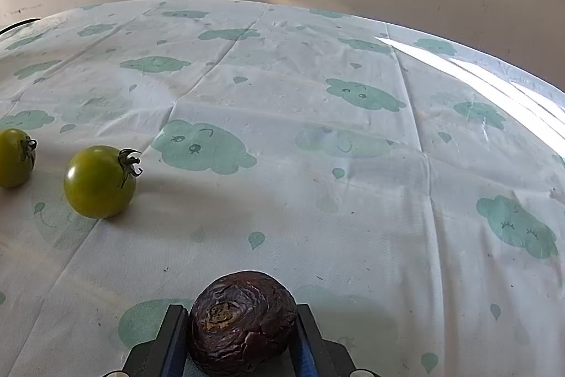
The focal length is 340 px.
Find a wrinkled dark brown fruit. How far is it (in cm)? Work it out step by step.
Location: (243, 316)
Edge pixels: (189, 353), (288, 292)
Apparent span = √((288 - 189)² + (353 - 292)²) = 116 px
Actual span ≈ 3.8 cm
Depth = focal length × actual span / apparent span = 340 × 3.8 / 116 = 11.1 cm
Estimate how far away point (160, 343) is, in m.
0.10
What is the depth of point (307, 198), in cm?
17.1
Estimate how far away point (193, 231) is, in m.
0.16
